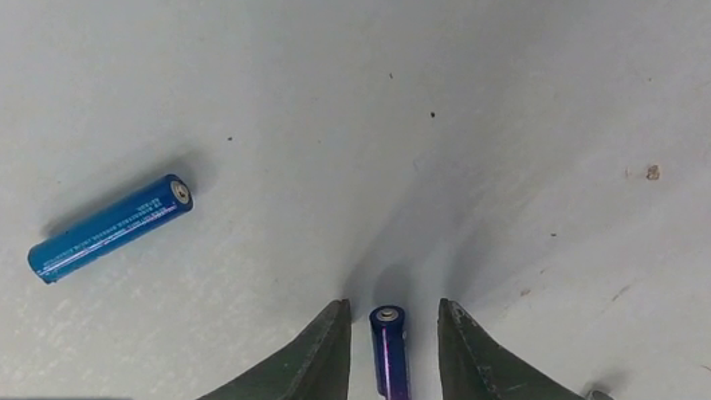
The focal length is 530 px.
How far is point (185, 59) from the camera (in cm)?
12.5
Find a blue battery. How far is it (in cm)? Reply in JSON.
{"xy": [160, 202], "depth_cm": 13.0}
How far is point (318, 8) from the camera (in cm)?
12.2
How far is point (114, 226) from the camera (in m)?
0.131
